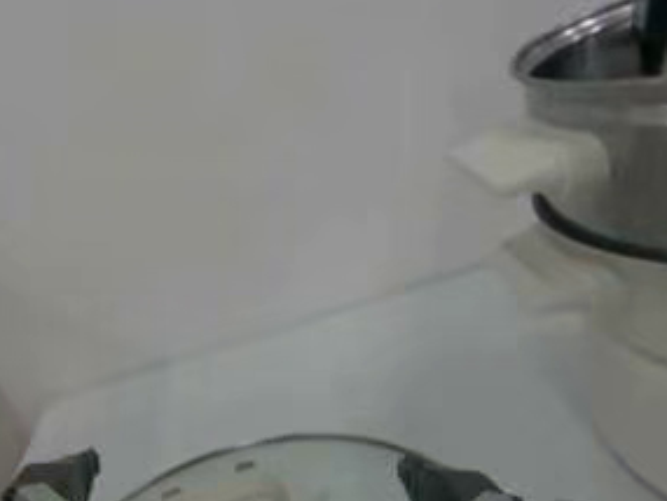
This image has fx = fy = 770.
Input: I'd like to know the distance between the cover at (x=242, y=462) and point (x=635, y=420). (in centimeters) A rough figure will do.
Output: 25 centimeters
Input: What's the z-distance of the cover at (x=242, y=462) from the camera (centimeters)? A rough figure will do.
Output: 52 centimeters
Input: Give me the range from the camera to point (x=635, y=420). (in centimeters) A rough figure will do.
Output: 40 centimeters
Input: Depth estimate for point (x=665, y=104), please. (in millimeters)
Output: 297 millimeters
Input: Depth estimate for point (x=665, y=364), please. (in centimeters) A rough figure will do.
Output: 36 centimeters
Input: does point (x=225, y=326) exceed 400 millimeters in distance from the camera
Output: yes
